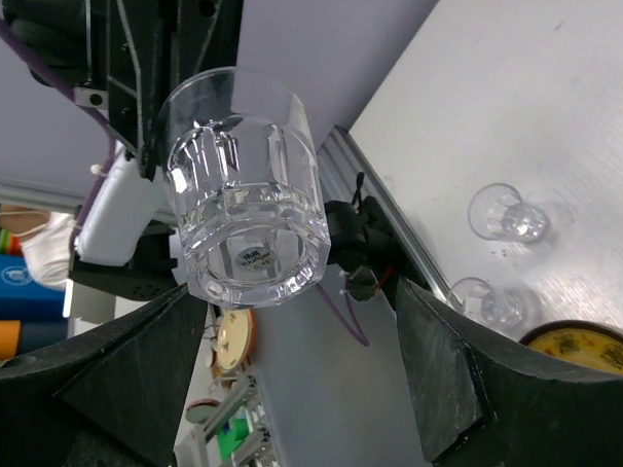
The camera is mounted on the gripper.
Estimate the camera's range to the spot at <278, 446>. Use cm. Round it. Approx. 80 cm.
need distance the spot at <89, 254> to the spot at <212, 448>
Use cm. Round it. Approx. 77 cm.
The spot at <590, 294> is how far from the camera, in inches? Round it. Approx. 16 in.
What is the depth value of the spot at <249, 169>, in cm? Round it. Approx. 13 cm.
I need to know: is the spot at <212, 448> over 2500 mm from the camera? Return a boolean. False
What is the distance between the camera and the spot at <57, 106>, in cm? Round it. Approx. 60 cm.
